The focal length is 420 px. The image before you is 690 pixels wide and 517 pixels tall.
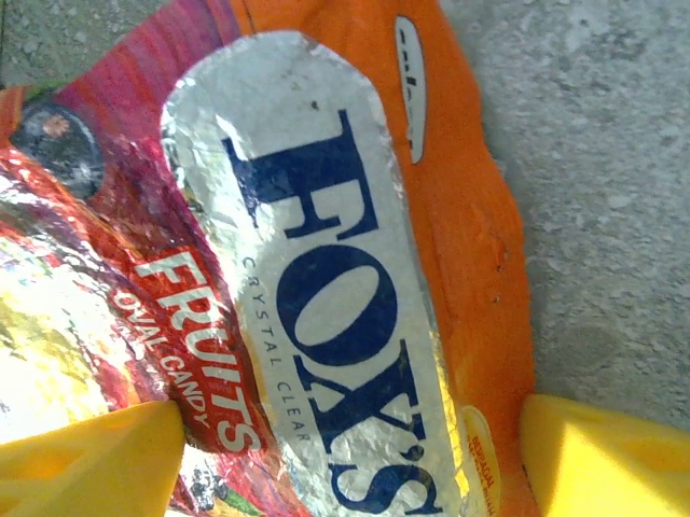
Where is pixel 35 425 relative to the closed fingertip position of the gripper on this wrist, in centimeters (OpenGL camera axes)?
(-7.3, -0.3, -0.3)

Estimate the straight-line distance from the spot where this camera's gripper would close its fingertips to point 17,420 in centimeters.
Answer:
7.7

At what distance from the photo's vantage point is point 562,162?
0.282 ft

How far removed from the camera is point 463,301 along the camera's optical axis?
0.075 metres

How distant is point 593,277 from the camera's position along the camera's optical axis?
0.088 m

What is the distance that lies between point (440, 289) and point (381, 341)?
0.013 m

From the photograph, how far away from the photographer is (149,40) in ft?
0.200

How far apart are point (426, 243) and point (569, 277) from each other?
4.1cm

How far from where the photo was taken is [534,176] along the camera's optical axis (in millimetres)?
88

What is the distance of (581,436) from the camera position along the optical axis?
0.071 m

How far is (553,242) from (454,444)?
4.6 centimetres

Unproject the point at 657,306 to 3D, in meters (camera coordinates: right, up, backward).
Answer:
(0.063, -0.010, -0.084)

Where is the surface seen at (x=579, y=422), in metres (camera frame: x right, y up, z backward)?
(0.042, -0.030, -0.076)

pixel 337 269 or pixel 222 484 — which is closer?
pixel 337 269

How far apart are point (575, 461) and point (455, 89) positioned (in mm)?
69

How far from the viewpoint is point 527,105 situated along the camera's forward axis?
0.284ft

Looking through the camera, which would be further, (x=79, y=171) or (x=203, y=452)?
(x=203, y=452)

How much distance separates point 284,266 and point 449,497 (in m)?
0.054

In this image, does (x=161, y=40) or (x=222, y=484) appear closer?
(x=161, y=40)

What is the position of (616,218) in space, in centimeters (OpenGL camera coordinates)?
(5.4, 0.8, -8.4)

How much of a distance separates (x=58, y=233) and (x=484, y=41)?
89mm

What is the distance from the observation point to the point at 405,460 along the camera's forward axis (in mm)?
76

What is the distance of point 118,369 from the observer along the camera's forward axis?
0.086 metres

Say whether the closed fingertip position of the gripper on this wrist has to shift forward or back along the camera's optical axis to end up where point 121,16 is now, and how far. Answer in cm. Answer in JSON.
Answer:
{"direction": "forward", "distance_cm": 2.7}

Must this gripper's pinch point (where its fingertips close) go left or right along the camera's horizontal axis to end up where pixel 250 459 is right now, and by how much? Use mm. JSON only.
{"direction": "left", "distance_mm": 20}
